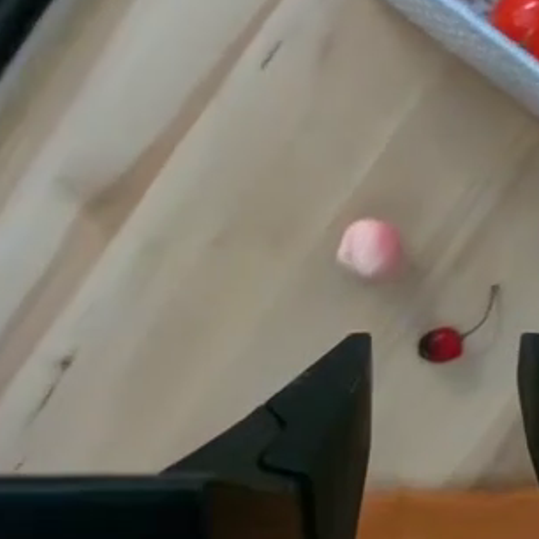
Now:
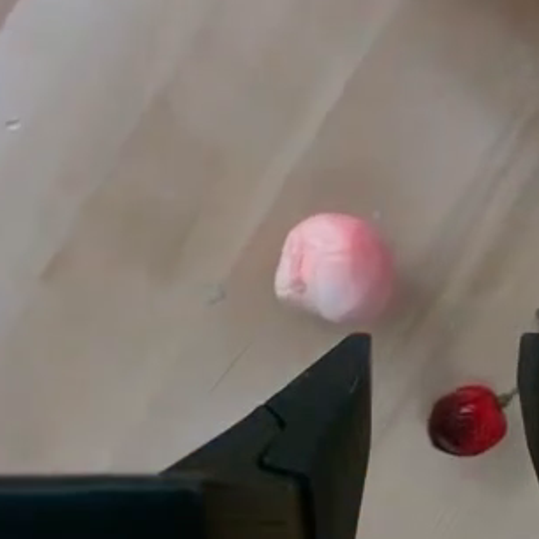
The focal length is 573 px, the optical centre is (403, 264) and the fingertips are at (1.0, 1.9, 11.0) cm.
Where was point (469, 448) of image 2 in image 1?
[439, 357]
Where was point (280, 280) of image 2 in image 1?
[340, 255]
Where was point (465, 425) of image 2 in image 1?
[438, 344]
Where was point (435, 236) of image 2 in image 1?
[430, 237]
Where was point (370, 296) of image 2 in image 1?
[389, 268]
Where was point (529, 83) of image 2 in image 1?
[493, 151]
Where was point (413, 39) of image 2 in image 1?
[425, 123]
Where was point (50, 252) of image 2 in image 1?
[216, 231]
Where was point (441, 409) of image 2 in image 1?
[425, 338]
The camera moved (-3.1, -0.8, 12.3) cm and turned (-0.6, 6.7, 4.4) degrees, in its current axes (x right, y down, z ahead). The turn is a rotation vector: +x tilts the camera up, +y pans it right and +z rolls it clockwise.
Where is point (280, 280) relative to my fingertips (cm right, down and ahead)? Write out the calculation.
Match in image 1: (340, 255)
Lens distortion: small
Without the rotation = (340, 255) rotated by (0.6, -6.7, -4.4) degrees = (270, 256)
Parallax in y = 256 - 280 = -24 px
Pixels from centre = 256 - 264 = -8 px
Depth = (focal length · move down - pixels from centre · move ahead) / parallax = (573 · (-0.8) - (-8) · 12.3) / (-24) = (-458.4 - (-98.4)) / (-24) = -360 / (-24) = 15.0 cm
Right of the camera = (x - centre x) · depth / focal length = (280 - 403) · 15.0 / 573 = -3.2 cm
Down from the camera = (y - centre y) · depth / focal length = (280 - 264) · 15.0 / 573 = 0.4 cm
From the fingertips = (right, down, depth) - fingertips = (-3.2, 0.4, 15.0) - (1.0, 1.9, 11.0) = (-4.2, -1.5, 4.0) cm
If I closed now, would that point be between the fingertips? no
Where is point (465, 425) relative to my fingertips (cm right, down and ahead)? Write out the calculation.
Match in image 1: (438, 344)
Lens distortion: small
Without the rotation = (438, 344) rotated by (0.6, -6.7, -4.4) degrees = (377, 337)
Parallax in x = 377 - 465 = -88 px
Pixels from centre = 377 - 403 = -26 px
Depth = (focal length · move right - pixels from centre · move ahead) / parallax = (573 · (-3.1) - (-26) · 12.3) / (-88) = (-1776.3 - (-319.8)) / (-88) = -1456.5 / (-88) = 16.6 cm
Right of the camera = (x - centre x) · depth / focal length = (465 - 403) · 16.6 / 573 = 1.8 cm
Down from the camera = (y - centre y) · depth / focal length = (425 - 264) · 16.6 / 573 = 4.7 cm
From the fingertips = (right, down, depth) - fingertips = (1.8, 4.7, 16.6) - (1.0, 1.9, 11.0) = (0.8, 2.8, 5.6) cm
If I closed now, would that point be between the fingertips? no
